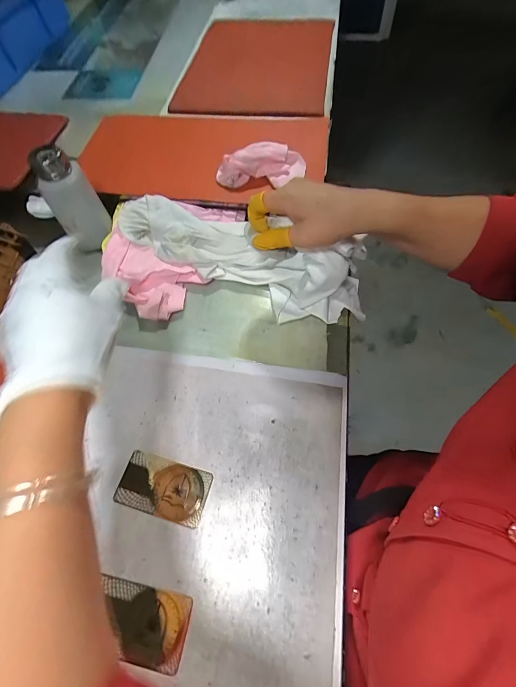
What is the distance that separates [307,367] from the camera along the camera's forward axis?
0.37 metres

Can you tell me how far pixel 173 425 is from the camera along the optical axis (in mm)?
334

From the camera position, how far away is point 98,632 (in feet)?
0.48

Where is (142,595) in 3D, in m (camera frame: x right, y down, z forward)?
(-0.097, 0.212, 0.267)

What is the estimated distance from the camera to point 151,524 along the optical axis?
0.29 metres

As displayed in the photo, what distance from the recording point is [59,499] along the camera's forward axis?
6.28 inches

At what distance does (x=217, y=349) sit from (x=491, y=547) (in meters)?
0.29

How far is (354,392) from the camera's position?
118.7 centimetres

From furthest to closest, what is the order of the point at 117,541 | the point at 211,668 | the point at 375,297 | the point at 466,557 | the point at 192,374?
1. the point at 375,297
2. the point at 192,374
3. the point at 117,541
4. the point at 211,668
5. the point at 466,557

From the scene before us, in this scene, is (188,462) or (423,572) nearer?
(423,572)

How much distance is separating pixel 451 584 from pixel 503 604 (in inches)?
0.92

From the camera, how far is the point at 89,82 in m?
0.65

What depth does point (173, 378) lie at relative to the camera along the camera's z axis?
0.36 m

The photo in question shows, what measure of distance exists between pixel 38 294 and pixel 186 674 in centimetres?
29.9

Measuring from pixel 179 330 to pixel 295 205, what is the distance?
0.659 ft

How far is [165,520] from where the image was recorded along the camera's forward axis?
0.29 metres

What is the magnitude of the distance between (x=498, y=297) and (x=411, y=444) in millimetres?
942

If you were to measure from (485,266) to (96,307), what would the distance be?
14.33 inches

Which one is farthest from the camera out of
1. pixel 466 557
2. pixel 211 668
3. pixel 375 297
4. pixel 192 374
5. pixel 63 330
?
pixel 375 297

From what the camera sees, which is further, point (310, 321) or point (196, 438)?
point (310, 321)

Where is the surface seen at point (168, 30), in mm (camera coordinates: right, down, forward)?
(-270, -945, 959)

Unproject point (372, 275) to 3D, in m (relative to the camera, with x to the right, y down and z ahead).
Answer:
(0.388, -0.230, 1.077)

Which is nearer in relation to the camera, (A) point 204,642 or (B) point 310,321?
(A) point 204,642
